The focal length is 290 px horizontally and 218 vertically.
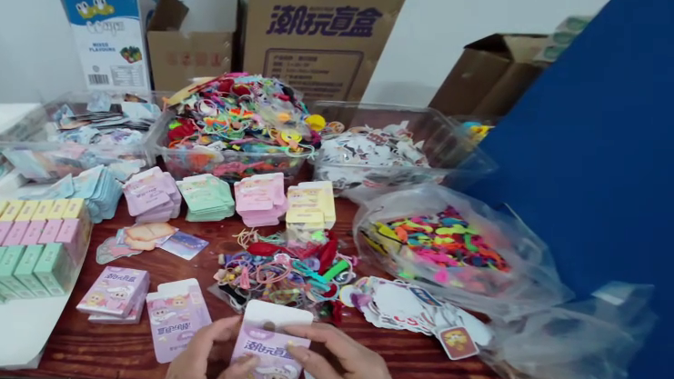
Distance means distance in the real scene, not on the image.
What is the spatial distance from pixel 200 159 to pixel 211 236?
0.731 feet

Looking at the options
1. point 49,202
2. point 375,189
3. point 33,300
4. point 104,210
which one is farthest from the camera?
point 375,189

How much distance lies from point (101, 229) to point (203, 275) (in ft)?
0.815

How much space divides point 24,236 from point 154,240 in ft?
0.659

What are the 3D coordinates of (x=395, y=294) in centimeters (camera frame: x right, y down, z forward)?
(9.0, 20.9, 46.2)

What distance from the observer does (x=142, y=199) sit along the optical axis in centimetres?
46.1

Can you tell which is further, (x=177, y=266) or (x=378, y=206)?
(x=378, y=206)

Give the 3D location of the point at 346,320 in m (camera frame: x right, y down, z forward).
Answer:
(0.022, 0.242, 0.399)

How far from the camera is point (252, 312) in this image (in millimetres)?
249

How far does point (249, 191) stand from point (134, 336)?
37.5 centimetres

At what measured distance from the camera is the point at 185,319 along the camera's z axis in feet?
1.043

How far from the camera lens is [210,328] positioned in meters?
0.209

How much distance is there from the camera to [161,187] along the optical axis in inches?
19.08

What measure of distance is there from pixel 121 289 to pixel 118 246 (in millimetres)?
150

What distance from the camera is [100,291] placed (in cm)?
27.7

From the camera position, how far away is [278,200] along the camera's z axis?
51.6 cm

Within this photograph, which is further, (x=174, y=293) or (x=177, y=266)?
(x=177, y=266)

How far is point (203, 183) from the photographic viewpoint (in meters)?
0.546

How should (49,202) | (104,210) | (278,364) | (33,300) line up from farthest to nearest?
1. (104,210)
2. (49,202)
3. (33,300)
4. (278,364)

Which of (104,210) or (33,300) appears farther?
(104,210)

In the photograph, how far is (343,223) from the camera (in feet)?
2.109

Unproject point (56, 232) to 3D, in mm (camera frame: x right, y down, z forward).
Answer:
(-391, 66, 301)

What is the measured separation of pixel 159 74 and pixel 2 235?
0.848 m
